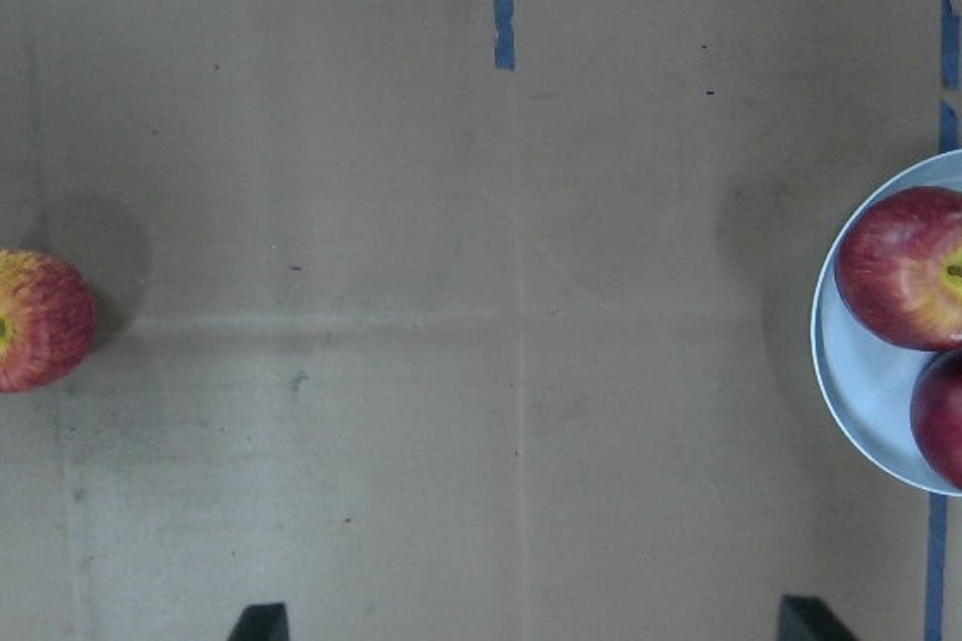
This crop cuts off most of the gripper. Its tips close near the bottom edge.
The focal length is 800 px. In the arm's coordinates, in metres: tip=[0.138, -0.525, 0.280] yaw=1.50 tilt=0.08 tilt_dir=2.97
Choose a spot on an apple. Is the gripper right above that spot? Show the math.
Apple: pixel (14, 314)
Going straight down, the gripper lands at: (492, 425)
Gap right in the image ≈ -0.223 m
Gap up in the image ≈ 0.067 m
Image right, in the arm's axes = (cos(yaw), sin(yaw)) = (cos(1.50), sin(1.50)) = (0.071, 0.997)
Image up, in the arm's axes = (-sin(yaw), cos(yaw)) = (-0.997, 0.071)
Move = gap right × image right + gap up × image up = -0.223 × (0.071, 0.997) + 0.067 × (-0.997, 0.071) = (-0.083, -0.218) m
Goal = tip + move = (0.138, -0.525) + (-0.083, -0.218) = (0.055, -0.743) m
Length of the move = √((-0.083)² + (-0.218)²) = 0.233 m
Lined up (within 0.02 m)? 0.233 ≥ 0.02, so no
